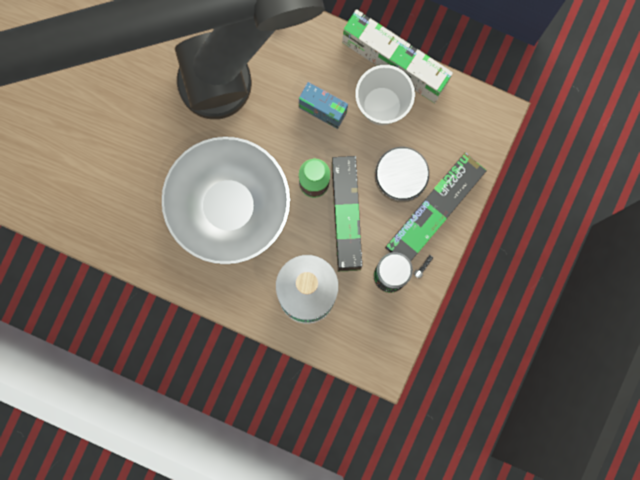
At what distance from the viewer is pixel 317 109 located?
7.567 ft

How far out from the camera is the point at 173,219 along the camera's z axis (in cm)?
232.0

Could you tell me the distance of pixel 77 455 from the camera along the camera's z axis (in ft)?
10.501

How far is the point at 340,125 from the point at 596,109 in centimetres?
106.5

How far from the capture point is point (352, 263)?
2.276 meters

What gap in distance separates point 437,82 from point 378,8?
1.039 meters

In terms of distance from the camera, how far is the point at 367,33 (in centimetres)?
229.8

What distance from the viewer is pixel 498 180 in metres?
3.262

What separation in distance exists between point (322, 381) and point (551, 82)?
818 millimetres

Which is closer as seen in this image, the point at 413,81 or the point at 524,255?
the point at 413,81

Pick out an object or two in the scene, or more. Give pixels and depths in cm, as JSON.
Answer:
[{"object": "cup", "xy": [384, 94], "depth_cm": 238.4}, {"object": "bowl", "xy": [225, 200], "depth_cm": 236.7}]

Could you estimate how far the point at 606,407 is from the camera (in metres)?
2.243

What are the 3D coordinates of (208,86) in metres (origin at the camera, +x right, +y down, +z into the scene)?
(-0.166, -0.228, 2.243)

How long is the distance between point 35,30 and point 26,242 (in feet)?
4.627

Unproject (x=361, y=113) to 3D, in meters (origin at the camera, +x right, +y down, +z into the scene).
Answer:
(0.066, -0.200, 2.385)

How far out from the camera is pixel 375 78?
91.92 inches

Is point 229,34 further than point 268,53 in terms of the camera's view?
No
